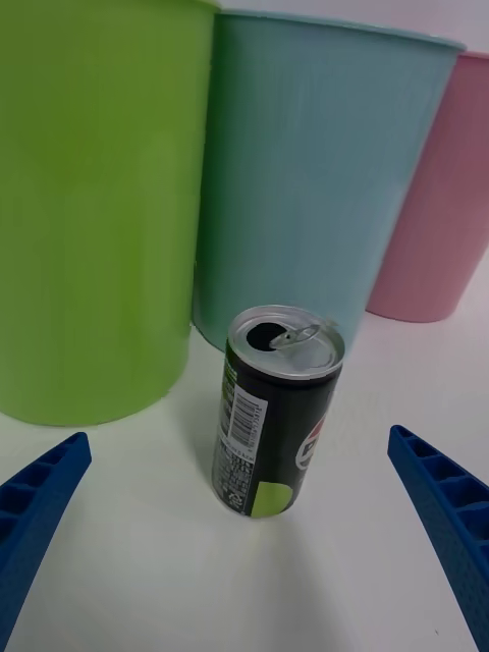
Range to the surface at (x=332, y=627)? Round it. Around 7 in.
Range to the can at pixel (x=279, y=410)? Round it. Around 7 in.
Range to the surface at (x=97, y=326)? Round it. Around 8 in.
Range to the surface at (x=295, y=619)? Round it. Around 7 in.
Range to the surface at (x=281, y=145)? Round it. Around 9 in.
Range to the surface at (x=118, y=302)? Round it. Around 8 in.
